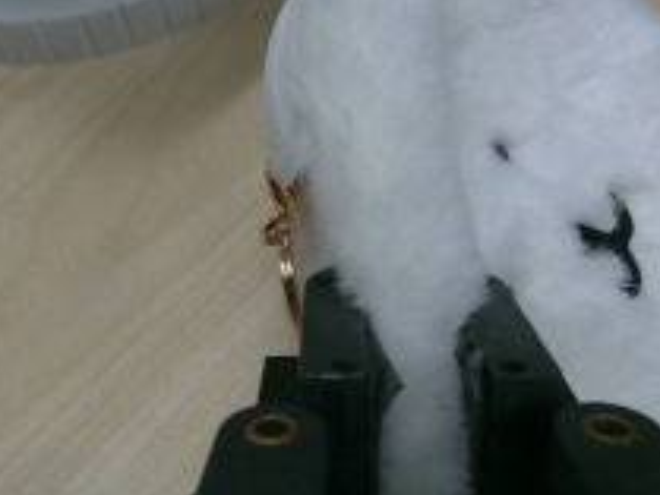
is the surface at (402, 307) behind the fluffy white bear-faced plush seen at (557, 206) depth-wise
No.
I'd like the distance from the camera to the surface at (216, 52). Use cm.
Depth: 18.8 centimeters.
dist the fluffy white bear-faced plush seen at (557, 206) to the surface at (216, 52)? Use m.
I get 0.108 meters.
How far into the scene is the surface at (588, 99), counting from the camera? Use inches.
Depth: 5.2 inches.
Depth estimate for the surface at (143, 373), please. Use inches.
It's about 5.9 inches away.
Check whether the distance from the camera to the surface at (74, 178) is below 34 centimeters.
Yes.
